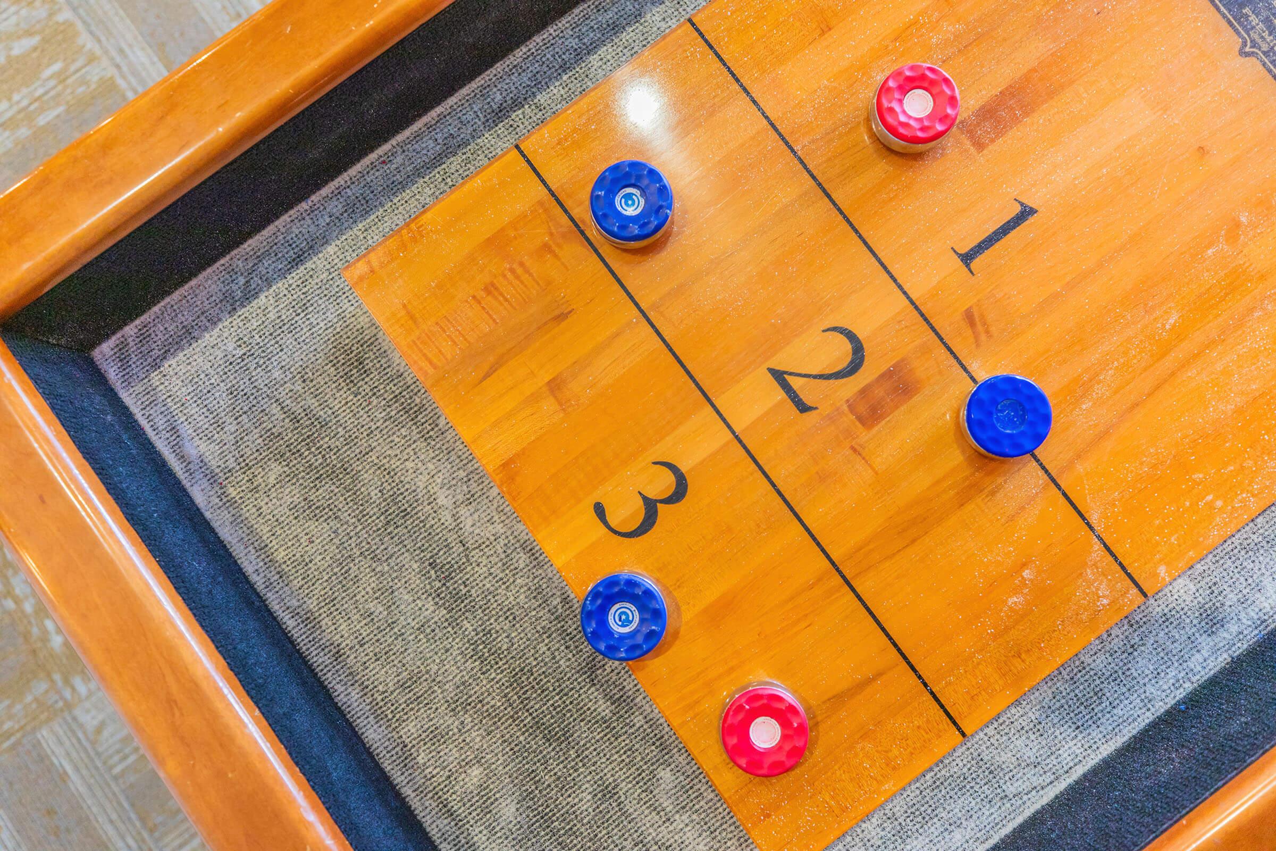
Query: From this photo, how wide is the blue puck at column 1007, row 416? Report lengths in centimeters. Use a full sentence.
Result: The estimated width of the blue puck at column 1007, row 416 is 5.8cm.
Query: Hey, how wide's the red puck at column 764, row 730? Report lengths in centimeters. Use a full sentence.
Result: The true width of the red puck at column 764, row 730 is 5.8cm.
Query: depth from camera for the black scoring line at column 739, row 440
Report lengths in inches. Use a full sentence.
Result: Looking through the camera, the black scoring line at column 739, row 440 is about 23.0in away.
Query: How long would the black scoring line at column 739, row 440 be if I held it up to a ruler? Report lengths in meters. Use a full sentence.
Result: At its longest, the black scoring line at column 739, row 440 measures roughly 0.490m.
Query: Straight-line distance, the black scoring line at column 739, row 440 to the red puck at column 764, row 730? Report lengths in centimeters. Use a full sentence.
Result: Going straight from the black scoring line at column 739, row 440 to the red puck at column 764, row 730 covers 18.6cm.
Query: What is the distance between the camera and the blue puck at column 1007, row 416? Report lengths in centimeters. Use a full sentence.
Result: The blue puck at column 1007, row 416 lies at roughly 56.5cm from the camera.
